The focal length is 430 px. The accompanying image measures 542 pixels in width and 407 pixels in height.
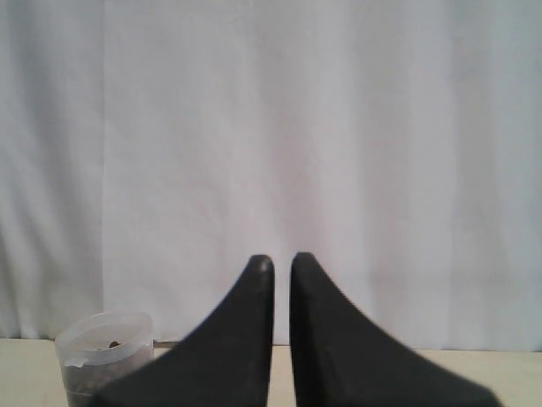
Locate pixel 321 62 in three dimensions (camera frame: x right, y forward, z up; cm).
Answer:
(7.1, 60.6, 19.8)

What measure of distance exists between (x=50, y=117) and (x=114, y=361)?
459mm

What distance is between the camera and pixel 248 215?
2.204 feet

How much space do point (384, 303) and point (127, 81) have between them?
1.679 ft

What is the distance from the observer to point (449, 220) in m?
0.63

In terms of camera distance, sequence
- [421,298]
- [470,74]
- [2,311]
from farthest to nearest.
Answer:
1. [2,311]
2. [421,298]
3. [470,74]

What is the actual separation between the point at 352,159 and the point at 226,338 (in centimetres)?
57.6

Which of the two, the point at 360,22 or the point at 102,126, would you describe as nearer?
the point at 360,22

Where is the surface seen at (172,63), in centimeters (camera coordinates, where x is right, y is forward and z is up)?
(-14.5, 63.8, 20.7)

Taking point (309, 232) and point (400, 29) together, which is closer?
point (400, 29)

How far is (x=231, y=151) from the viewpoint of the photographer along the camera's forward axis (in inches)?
25.73

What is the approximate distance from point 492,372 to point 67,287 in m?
0.67

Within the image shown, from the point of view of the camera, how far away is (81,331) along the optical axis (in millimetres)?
425

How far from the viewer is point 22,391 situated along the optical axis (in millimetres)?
618

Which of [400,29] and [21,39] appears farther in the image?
[21,39]

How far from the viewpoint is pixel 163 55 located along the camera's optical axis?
638 millimetres

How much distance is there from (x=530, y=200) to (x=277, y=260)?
0.37 meters

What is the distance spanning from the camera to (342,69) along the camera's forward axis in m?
0.60

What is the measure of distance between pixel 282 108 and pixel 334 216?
17.7 centimetres

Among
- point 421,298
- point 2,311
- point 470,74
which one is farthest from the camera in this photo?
point 2,311

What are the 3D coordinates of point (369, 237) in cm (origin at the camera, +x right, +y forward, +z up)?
(14.5, 65.0, -5.0)

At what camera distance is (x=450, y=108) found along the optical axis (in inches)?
23.41

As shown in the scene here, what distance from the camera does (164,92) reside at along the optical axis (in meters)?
0.65
